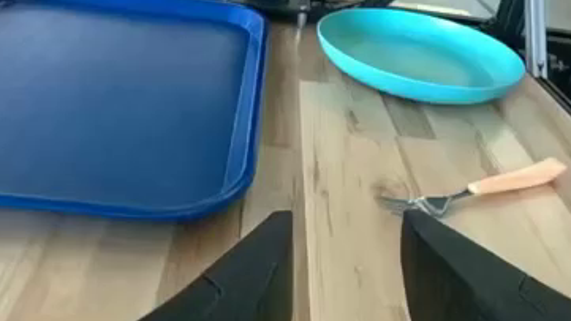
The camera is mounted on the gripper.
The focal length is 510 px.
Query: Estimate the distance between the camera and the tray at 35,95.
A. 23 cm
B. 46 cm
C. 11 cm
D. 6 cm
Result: B. 46 cm
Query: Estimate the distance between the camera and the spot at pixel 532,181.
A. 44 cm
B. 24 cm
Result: A. 44 cm
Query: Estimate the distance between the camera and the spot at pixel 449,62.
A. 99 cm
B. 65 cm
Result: B. 65 cm
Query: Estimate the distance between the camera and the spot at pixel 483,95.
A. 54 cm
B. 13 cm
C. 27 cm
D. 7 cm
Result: A. 54 cm
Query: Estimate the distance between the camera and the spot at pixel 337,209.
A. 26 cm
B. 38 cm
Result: B. 38 cm
